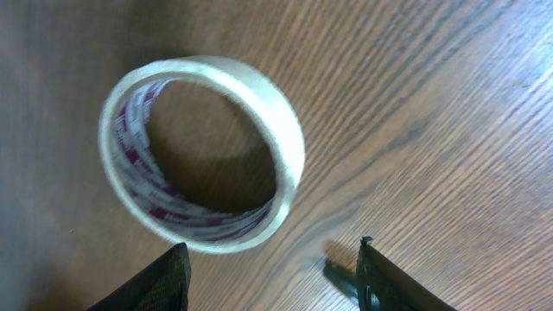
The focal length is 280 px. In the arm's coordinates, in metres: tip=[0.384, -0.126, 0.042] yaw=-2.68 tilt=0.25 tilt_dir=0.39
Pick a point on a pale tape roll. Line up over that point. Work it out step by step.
Pale tape roll: at (216, 232)
Spot straight below the gripper: (288, 215)
Offset right in the image ~ -0.038 m
Offset up in the image ~ -0.022 m
Image right, in the arm's axes = (cos(yaw), sin(yaw)) = (cos(-2.68), sin(-2.68)) = (-0.895, -0.445)
Image up, in the arm's axes = (-sin(yaw), cos(yaw)) = (0.445, -0.895)
Move = offset right * image right + offset up * image up = -0.038 * (-0.895, -0.445) + (-0.022) * (0.445, -0.895) = (0.024, 0.037) m
Goal = tip + move = (0.384, -0.126) + (0.024, 0.037) = (0.408, -0.089) m
Distance to move = sqrt(0.024**2 + 0.037**2) = 0.044 m
Lined up before the move (within 0.02 m)? 0.044 >= 0.02, so no
